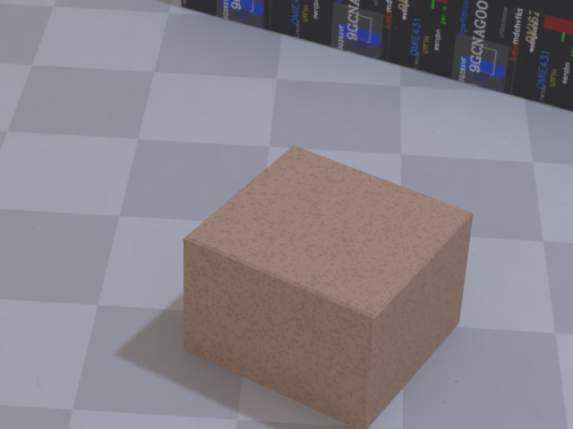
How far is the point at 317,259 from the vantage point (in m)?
0.46

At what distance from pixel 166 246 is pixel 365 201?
0.283 ft

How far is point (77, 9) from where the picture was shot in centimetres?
67.2

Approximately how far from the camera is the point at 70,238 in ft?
1.77

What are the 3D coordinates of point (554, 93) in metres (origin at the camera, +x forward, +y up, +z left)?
(0.617, 0.048, -0.106)

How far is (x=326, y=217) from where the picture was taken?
477 millimetres

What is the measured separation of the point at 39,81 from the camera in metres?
0.62

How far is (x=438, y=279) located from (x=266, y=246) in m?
0.06

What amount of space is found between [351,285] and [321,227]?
2.9 cm

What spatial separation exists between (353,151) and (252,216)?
0.399ft

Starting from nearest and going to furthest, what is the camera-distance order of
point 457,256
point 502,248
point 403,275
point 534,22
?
point 403,275, point 457,256, point 502,248, point 534,22

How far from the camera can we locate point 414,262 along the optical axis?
0.46 m

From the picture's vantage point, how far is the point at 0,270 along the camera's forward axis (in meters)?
0.52

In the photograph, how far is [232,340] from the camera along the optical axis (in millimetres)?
478

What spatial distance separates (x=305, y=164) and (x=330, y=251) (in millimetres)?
46

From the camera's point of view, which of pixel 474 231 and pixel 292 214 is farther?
pixel 474 231

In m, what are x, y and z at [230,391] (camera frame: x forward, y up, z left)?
(0.479, -0.055, 0.017)

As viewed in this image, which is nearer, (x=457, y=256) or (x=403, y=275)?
(x=403, y=275)

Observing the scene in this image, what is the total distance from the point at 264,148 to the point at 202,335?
0.12 metres

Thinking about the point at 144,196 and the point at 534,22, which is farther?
the point at 534,22

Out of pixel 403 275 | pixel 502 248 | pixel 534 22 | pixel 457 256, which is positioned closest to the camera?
pixel 403 275

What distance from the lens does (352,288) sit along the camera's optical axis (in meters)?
0.45

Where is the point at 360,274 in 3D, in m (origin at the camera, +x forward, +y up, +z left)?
(0.454, -0.018, -0.022)
